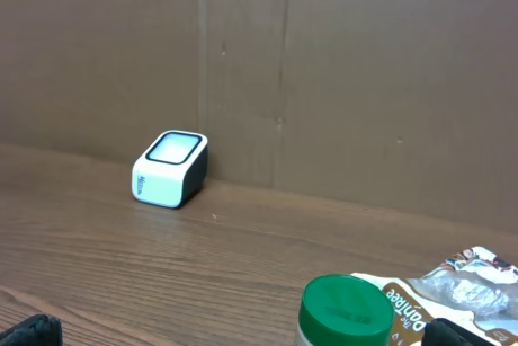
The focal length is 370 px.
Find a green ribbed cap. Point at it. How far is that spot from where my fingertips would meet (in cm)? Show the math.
Where the fingertips would meet: pixel (248, 335), depth ≈ 9.5 cm
Green ribbed cap: pixel (346, 309), depth ≈ 25.7 cm
Ahead = object depth − fingertip depth = 25.7 − 9.5 = 16.2 cm
Right of the fingertips ≈ 6.8 cm
Down from the fingertips ≈ 4.1 cm
Straight-line distance = √(ahead² + right² + down²) = √(16.2² + 6.8² + 4.1²) = 18.0 cm
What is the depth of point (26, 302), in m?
0.365
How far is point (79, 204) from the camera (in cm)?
56.5
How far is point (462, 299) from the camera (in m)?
0.363
